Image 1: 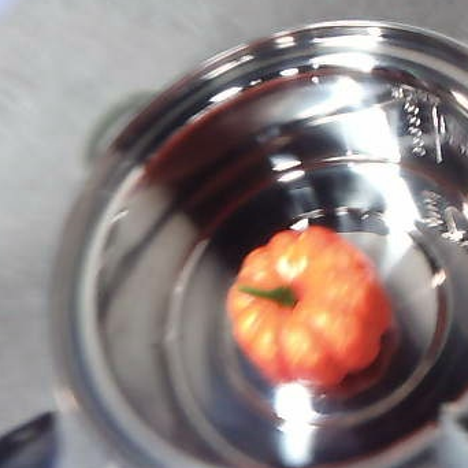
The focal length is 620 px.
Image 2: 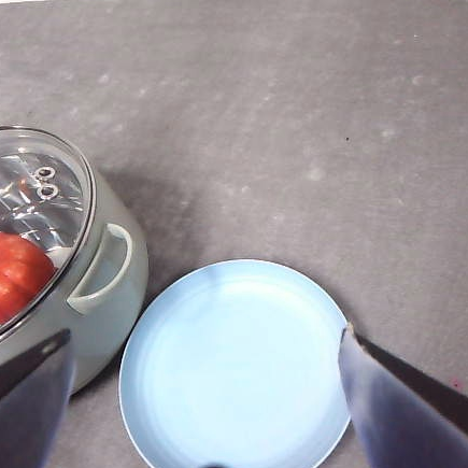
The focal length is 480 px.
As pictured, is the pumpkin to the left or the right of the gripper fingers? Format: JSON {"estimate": "left"}
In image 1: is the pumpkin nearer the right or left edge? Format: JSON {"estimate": "right"}
